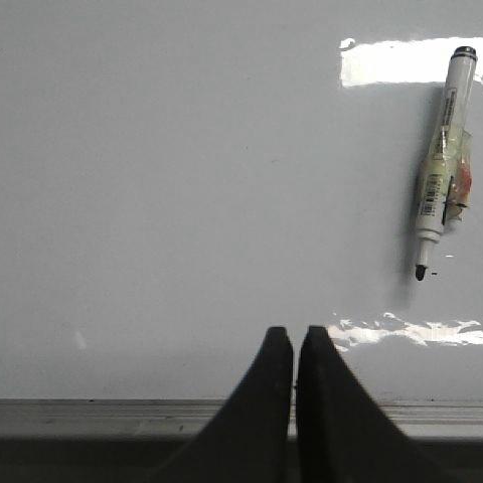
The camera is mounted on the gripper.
- the white marker distance (gripper tips) (cm): 17.6
